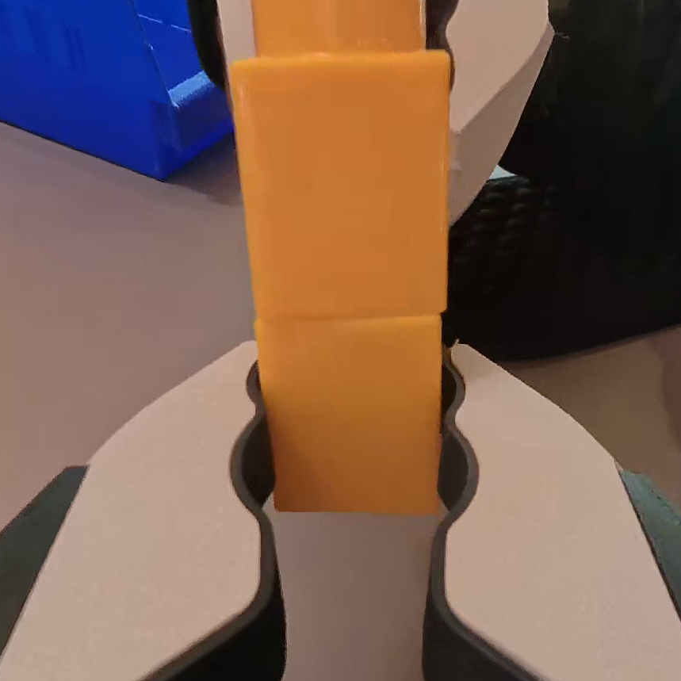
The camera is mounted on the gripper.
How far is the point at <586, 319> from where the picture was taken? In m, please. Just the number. 0.299
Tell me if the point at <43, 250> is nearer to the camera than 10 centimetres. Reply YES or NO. NO
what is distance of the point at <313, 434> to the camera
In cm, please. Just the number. 11.2
